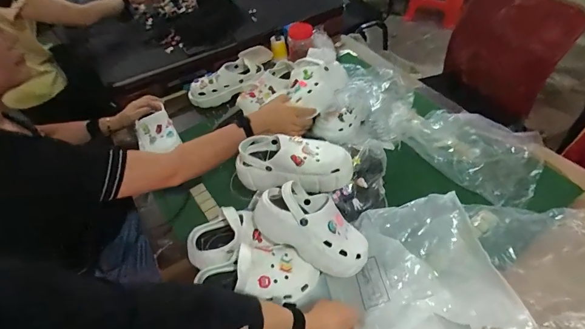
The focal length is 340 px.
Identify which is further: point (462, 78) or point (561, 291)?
point (462, 78)

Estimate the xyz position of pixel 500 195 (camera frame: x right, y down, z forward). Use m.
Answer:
(0.487, 0.073, 0.786)

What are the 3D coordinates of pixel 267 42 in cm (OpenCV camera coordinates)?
(-9.4, -45.5, 125.0)

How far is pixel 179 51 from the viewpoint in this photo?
1.157 metres

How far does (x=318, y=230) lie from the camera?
627mm

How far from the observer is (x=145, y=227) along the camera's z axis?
81.3 centimetres

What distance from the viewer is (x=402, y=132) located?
90.8cm

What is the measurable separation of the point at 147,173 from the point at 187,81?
0.537 metres

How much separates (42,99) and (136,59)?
382 mm

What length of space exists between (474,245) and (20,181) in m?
0.918

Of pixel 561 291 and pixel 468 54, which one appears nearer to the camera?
pixel 561 291

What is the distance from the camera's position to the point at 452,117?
2.884 feet

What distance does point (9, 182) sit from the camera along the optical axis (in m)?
0.691

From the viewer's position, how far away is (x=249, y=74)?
105.8cm

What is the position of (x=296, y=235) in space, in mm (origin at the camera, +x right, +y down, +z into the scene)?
(7, 133, 632)

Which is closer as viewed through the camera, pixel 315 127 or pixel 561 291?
pixel 561 291

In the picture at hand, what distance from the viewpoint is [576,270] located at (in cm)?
67.9

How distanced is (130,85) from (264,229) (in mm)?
795

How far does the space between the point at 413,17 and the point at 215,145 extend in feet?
7.369

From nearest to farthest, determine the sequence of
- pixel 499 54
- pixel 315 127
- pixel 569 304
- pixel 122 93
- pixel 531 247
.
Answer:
pixel 569 304
pixel 531 247
pixel 315 127
pixel 122 93
pixel 499 54

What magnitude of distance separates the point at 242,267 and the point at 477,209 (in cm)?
54.0

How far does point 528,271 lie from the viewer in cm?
69.0

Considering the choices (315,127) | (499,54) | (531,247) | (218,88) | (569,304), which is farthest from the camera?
(499,54)
